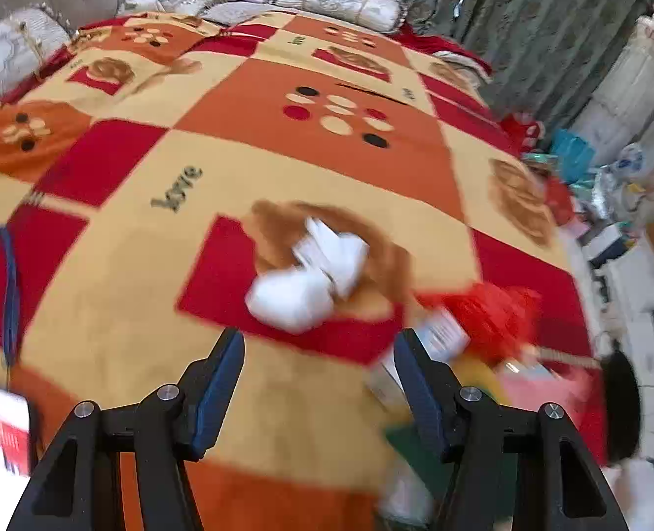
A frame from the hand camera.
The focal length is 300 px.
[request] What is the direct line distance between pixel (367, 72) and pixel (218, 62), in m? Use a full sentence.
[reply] The Euclidean distance from pixel (367, 72) to pixel (218, 62) measures 0.276 m.
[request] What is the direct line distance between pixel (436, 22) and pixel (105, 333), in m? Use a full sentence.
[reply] The Euclidean distance from pixel (436, 22) to pixel (105, 333) measures 1.953 m.
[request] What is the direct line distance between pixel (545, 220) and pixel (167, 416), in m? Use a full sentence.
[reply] The Euclidean distance from pixel (545, 220) to pixel (167, 416) measures 0.519 m.
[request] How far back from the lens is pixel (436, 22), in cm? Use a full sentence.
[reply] The camera sees pixel (436, 22) at a depth of 124.1 cm.
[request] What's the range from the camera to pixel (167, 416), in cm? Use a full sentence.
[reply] The camera is separated from pixel (167, 416) by 6.4 cm.
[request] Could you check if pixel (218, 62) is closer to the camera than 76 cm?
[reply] Yes
